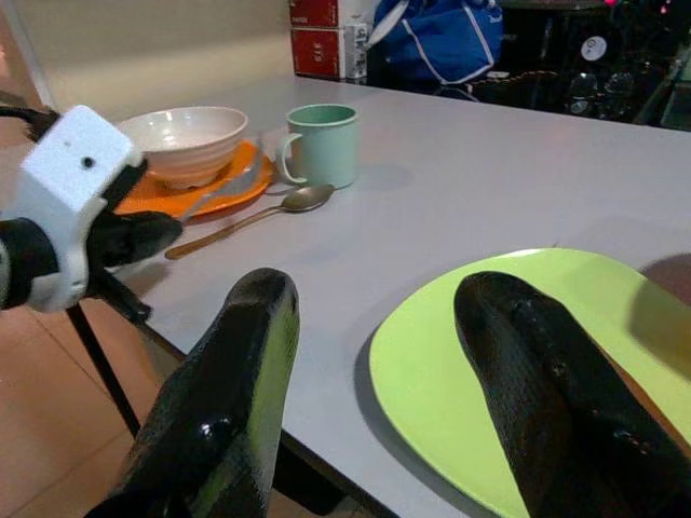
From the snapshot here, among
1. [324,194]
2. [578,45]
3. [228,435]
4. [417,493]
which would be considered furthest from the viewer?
[578,45]

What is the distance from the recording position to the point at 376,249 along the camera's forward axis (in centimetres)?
38.8

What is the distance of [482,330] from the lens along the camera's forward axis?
0.088 m

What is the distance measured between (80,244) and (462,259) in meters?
0.274

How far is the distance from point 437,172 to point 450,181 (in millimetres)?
31

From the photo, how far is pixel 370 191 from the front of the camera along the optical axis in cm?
48.6

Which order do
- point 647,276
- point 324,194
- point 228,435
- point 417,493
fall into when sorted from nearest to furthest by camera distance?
1. point 228,435
2. point 417,493
3. point 647,276
4. point 324,194

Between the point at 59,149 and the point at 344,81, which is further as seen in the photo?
the point at 344,81

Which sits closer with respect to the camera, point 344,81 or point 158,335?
point 158,335

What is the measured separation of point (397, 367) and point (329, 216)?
21.7 centimetres

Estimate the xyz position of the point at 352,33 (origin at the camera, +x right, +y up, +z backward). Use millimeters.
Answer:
(16, 479, -947)

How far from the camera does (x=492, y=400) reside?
0.087 m

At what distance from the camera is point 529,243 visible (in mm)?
382

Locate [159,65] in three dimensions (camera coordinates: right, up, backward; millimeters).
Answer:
(-360, 369, -850)

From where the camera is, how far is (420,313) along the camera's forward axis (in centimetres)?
29.8

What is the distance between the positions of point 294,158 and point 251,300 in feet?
1.350

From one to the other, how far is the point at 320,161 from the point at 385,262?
0.158 meters

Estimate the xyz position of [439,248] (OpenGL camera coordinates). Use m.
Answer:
(0.083, 0.006, -0.383)

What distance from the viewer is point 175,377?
66 mm

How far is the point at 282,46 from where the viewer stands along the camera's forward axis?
1020 millimetres

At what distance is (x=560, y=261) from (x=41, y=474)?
1143 millimetres

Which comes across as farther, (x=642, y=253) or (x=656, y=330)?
(x=642, y=253)

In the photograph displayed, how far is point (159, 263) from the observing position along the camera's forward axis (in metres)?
0.384
